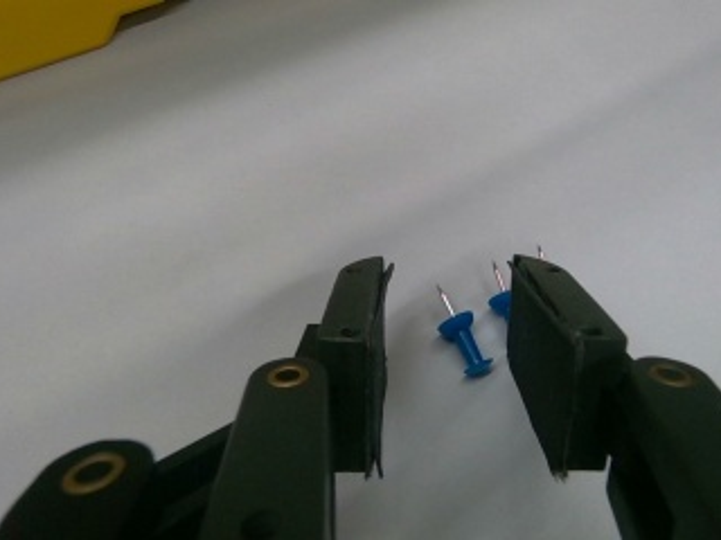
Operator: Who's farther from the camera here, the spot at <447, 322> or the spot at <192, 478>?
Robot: That would be the spot at <447, 322>.
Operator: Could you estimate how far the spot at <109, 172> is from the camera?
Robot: Roughly 14.6 centimeters from the viewpoint.
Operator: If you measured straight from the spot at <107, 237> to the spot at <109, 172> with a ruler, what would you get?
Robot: roughly 2.3 centimeters
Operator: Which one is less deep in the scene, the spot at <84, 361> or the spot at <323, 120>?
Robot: the spot at <84, 361>
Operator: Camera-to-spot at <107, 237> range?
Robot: About 13.4 centimeters from the camera.
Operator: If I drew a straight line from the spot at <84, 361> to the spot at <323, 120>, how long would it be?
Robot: I get 9.3 centimeters.
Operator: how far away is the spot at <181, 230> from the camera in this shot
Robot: Its depth is about 13.4 centimeters.
